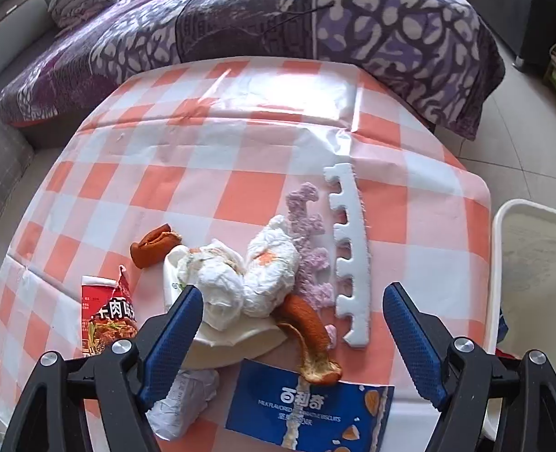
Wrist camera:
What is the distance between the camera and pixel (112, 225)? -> About 27.5 centimetres
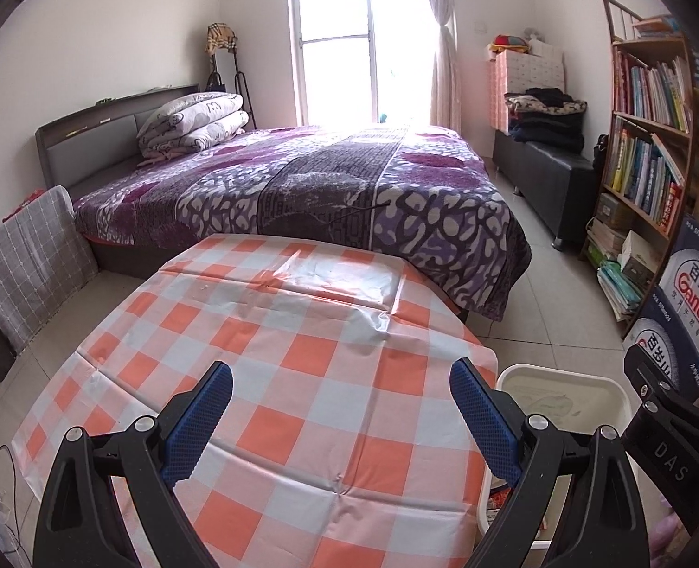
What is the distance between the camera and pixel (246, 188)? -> About 63.1 centimetres
